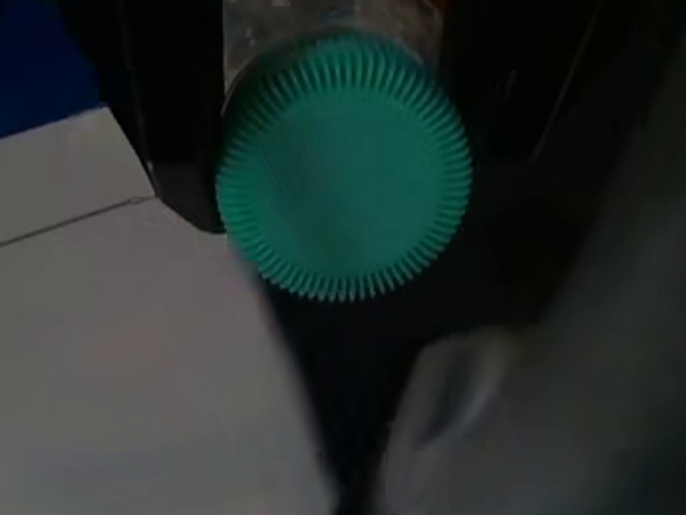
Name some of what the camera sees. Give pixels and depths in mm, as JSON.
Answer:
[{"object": "green-capped bottle", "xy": [343, 181], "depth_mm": 95}]

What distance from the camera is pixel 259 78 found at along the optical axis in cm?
8.9

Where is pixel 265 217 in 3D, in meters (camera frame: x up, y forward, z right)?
(0.005, 0.096, -0.009)

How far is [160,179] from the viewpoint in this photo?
9.1 cm

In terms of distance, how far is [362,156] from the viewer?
9.3 cm

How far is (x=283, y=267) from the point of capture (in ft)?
0.332

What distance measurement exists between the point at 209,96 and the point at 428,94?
2.5 cm

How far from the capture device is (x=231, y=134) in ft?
0.295

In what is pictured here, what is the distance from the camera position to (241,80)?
0.091 meters

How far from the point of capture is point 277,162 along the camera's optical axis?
3.64 inches

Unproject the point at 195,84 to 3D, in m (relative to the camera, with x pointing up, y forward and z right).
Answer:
(0.017, 0.080, -0.015)

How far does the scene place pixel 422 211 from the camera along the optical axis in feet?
0.324
